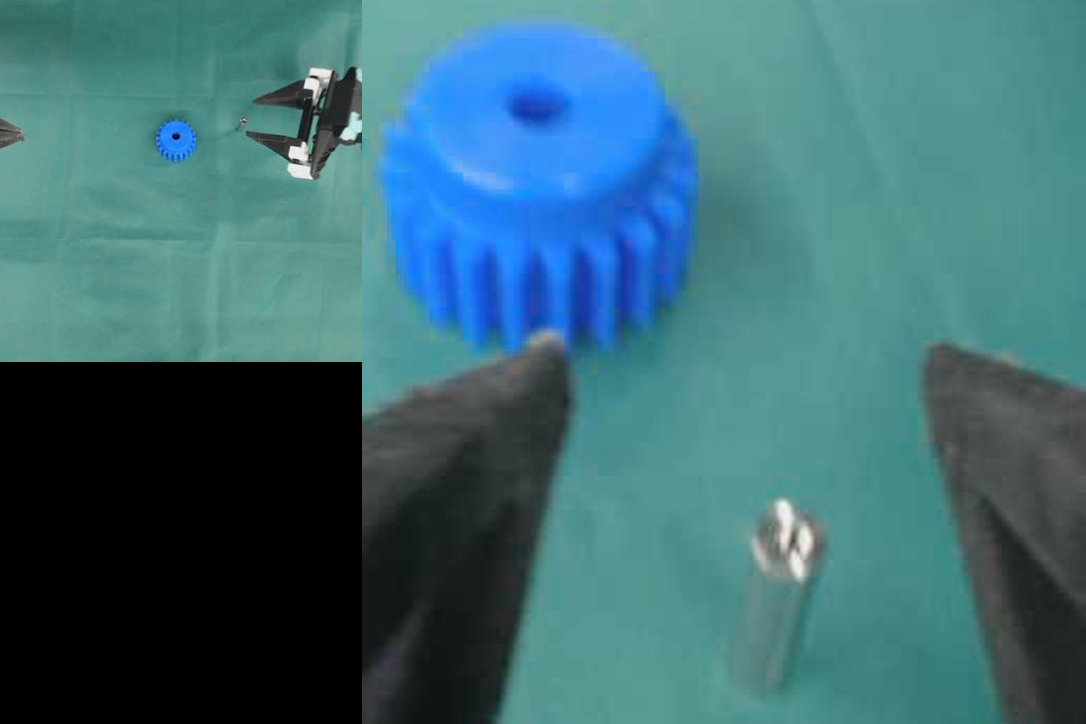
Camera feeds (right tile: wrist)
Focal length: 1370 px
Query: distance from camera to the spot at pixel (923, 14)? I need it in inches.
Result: The depth is 14.4 inches.
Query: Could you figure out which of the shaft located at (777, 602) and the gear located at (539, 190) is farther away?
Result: Probably the gear.
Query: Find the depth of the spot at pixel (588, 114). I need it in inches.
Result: Roughly 10.7 inches.
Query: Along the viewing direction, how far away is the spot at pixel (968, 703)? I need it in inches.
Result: Estimated at 9.8 inches.
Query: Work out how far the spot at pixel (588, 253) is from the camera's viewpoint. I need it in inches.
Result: I'd estimate 10.6 inches.
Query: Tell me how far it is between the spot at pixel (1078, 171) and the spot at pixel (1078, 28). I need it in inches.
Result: My estimate is 2.2 inches.
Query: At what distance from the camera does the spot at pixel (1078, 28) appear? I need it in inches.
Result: Depth: 14.5 inches.
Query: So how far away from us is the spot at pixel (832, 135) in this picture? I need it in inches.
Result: Approximately 13.2 inches.
